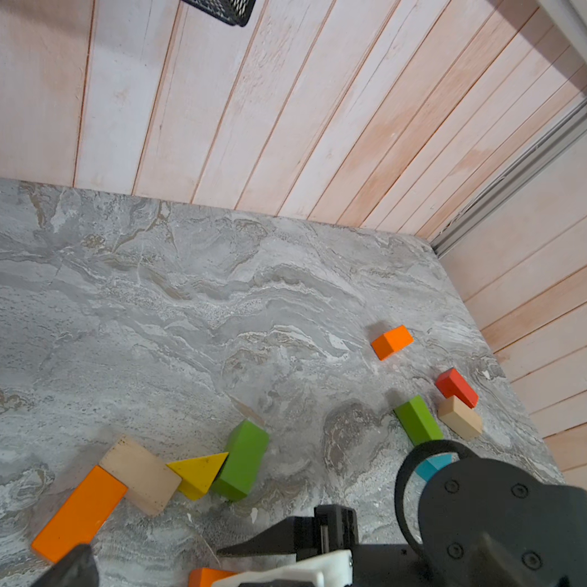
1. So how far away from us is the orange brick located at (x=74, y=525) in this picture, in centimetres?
I'd estimate 25.1 centimetres.
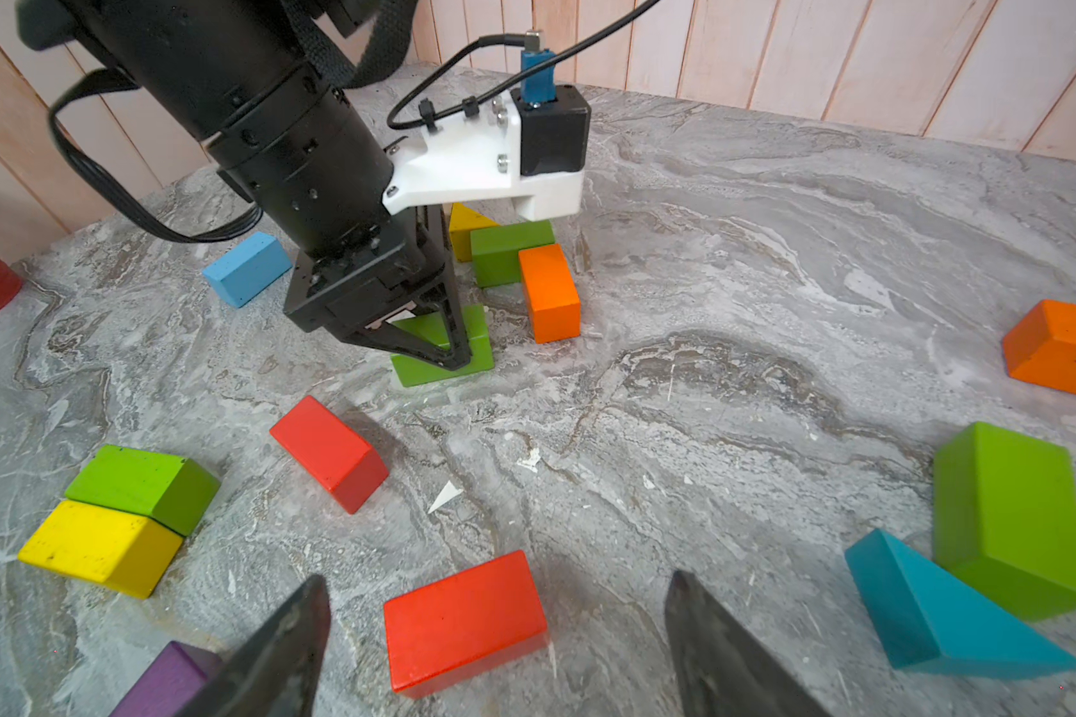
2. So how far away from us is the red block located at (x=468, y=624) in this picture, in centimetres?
I'd estimate 16.3 centimetres.
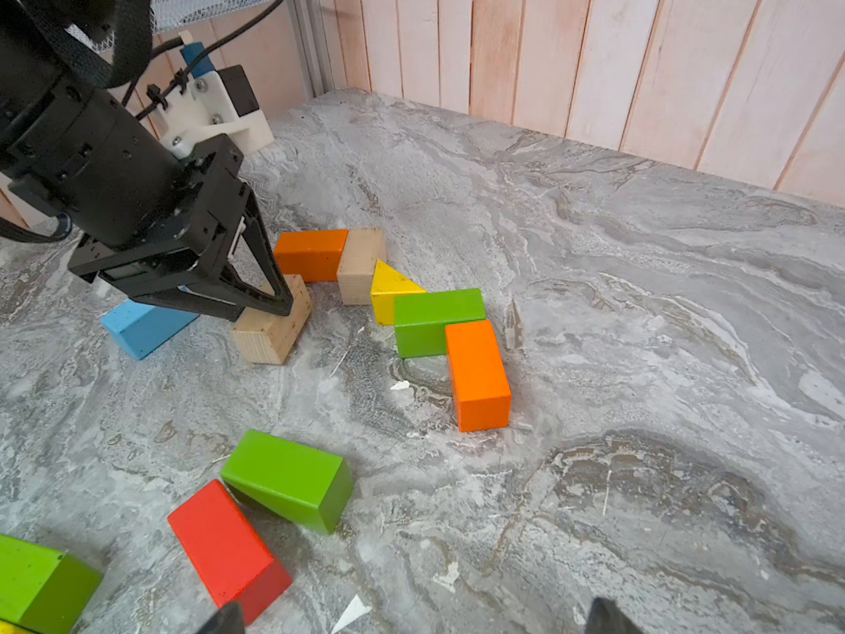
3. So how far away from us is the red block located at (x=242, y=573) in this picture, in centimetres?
I'd estimate 19.5 centimetres.
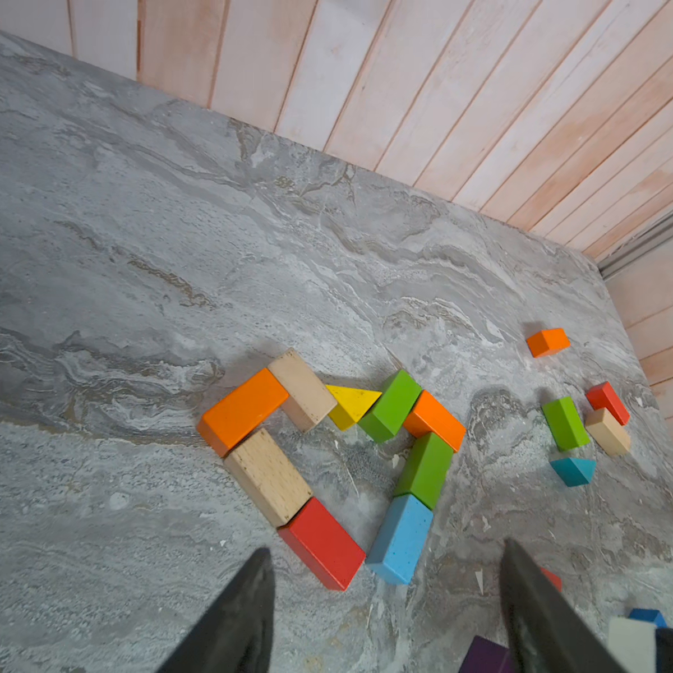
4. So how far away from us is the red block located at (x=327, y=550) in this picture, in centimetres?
I'd estimate 26.6 centimetres.
